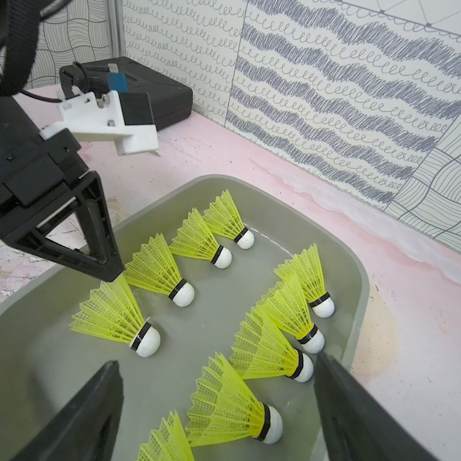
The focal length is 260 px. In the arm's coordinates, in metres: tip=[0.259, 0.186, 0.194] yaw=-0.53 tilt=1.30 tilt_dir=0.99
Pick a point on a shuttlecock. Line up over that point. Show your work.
Shuttlecock: at (152, 272)
Going straight down, the gripper lands at: (182, 448)
Error right in the image ≈ -0.047 m
Error up in the image ≈ 0.138 m
Image right, in the arm's axes = (cos(yaw), sin(yaw)) = (cos(-0.53), sin(-0.53)) = (0.863, -0.506)
Image up, in the arm's axes = (-sin(yaw), cos(yaw)) = (0.506, 0.863)
Move = error right * image right + error up * image up = -0.047 * (0.863, -0.506) + 0.138 * (0.506, 0.863) = (0.029, 0.143) m
Goal = tip + move = (0.259, 0.186) + (0.029, 0.143) = (0.288, 0.329) m
Distance to move = sqrt(0.029^2 + 0.143^2) = 0.146 m
Lined up before the move (within 0.02 m)? 0.146 >= 0.02, so no
